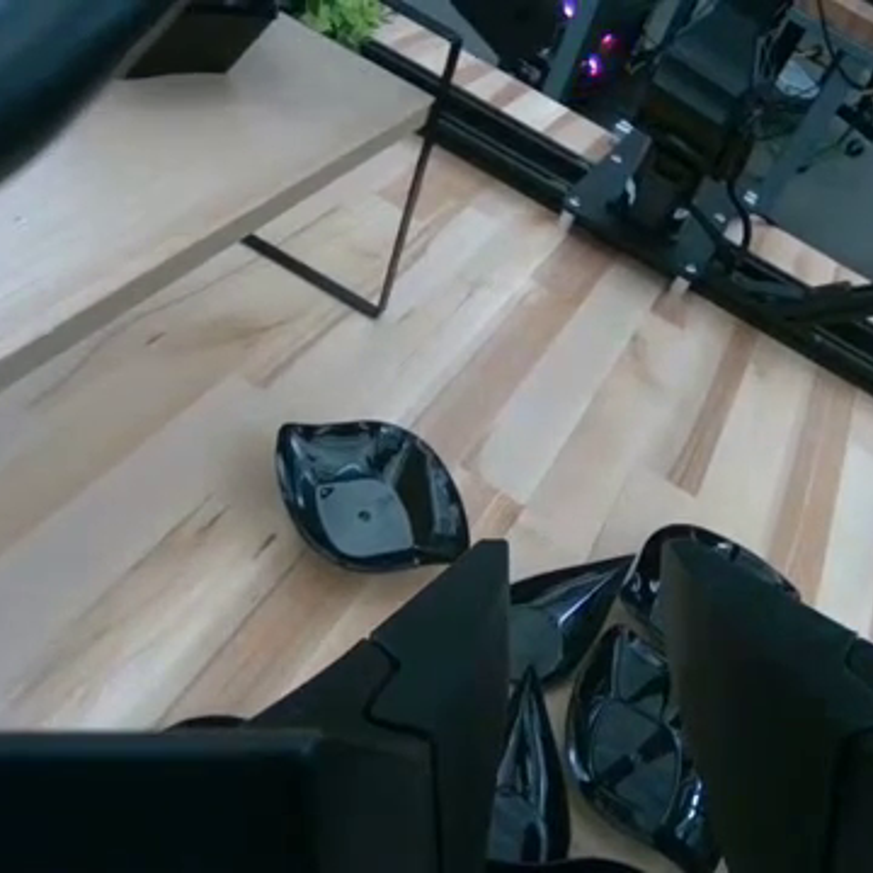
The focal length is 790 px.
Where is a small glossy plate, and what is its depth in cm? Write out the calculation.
Location: (364, 483)
Opposite edges: (282, 497), (457, 497)
Apparent span = 457 − 282 = 175 px
Physical span ≈ 8.2 cm
Depth = focal length × physical span ÷ apparent span = 790 × 8.2 ÷ 175 = 37.0 cm
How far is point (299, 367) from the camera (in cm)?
45.1
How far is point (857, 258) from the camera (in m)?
2.784
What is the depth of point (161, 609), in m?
0.333
